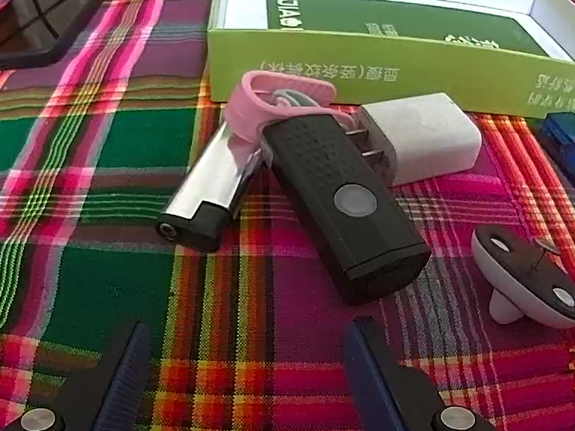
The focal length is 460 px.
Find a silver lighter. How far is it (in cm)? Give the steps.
Location: (201, 210)
Edge pixels: (186, 176), (237, 209)
Span in the image = √((237 − 186)² + (209 − 176)²) = 61 px
Physical span ≈ 2.1 cm
Distance from the camera = focal length × physical span ÷ span in the image = 460 × 2.1 ÷ 61 = 15.8 cm
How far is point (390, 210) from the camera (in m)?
0.129
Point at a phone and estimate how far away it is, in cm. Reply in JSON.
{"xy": [50, 13], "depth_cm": 26.3}
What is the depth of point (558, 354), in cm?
11.5
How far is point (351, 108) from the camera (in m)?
0.196
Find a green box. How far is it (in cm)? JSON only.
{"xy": [377, 23], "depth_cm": 25.5}
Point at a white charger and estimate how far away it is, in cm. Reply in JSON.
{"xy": [423, 138], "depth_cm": 15.6}
